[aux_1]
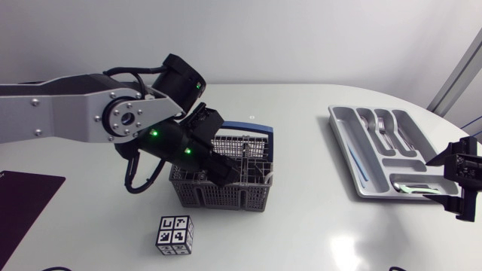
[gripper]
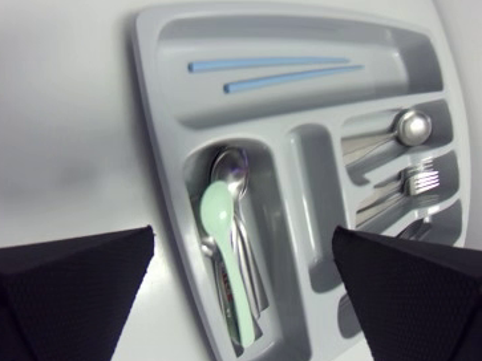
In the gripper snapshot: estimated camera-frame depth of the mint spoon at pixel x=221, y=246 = 18.9 centimeters
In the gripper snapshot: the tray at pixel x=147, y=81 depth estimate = 15.5 centimeters
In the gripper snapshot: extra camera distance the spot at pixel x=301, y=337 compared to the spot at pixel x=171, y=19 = 5.2 centimeters
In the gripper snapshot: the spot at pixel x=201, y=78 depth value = 20.4 centimeters
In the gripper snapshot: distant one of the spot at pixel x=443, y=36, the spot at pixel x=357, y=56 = The spot at pixel x=443, y=36
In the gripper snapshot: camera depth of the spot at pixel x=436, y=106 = 31.5 centimeters
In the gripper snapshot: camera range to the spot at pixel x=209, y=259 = 19.2 centimeters
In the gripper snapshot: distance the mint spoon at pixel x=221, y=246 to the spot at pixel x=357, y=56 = 25.1 centimeters
